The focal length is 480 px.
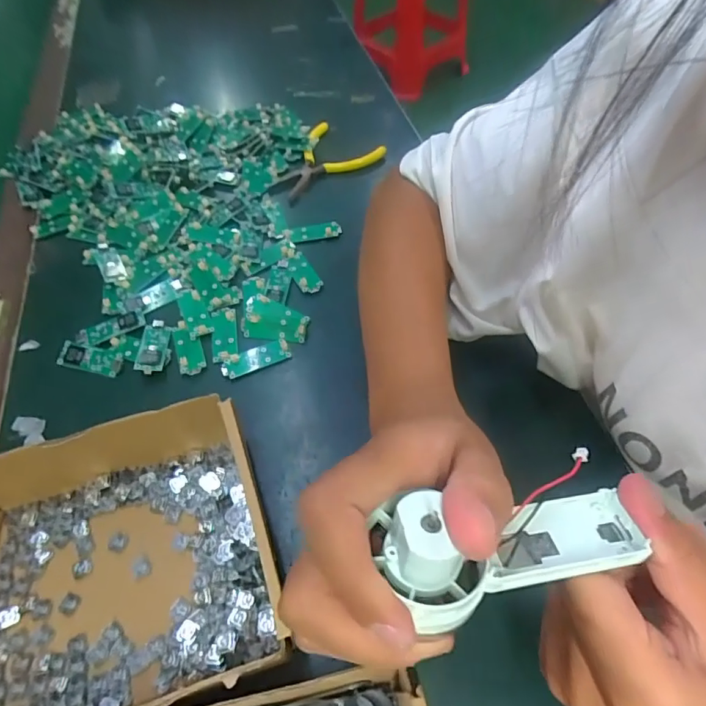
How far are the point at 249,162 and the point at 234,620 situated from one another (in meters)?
0.406

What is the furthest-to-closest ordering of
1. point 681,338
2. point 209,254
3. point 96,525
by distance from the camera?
point 209,254
point 96,525
point 681,338

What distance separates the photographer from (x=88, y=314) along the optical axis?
15.37 inches

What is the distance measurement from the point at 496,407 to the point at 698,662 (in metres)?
0.209

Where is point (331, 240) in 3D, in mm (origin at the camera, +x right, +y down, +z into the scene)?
(-20, -102, 437)

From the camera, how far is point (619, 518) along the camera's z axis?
6.53 inches

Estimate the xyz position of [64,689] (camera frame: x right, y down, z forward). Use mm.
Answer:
(-145, 169, 242)

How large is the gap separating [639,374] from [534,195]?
112 millimetres

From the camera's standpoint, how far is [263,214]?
45.8cm

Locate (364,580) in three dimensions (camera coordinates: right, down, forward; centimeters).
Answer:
(0.3, 6.0, 12.8)

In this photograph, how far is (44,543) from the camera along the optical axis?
282mm

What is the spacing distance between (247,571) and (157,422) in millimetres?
100

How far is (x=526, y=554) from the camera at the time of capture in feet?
0.522

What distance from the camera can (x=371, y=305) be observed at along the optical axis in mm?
303

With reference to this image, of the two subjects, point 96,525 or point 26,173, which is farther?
point 26,173

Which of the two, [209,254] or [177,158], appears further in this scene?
[177,158]

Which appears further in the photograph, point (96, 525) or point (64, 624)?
point (96, 525)

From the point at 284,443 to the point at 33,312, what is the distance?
0.803 ft

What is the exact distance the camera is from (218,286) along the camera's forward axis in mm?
397

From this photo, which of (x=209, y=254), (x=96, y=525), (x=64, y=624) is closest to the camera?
(x=64, y=624)

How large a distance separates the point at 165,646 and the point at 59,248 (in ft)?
1.165

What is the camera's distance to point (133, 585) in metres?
0.271

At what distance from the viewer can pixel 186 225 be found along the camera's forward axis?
437 millimetres
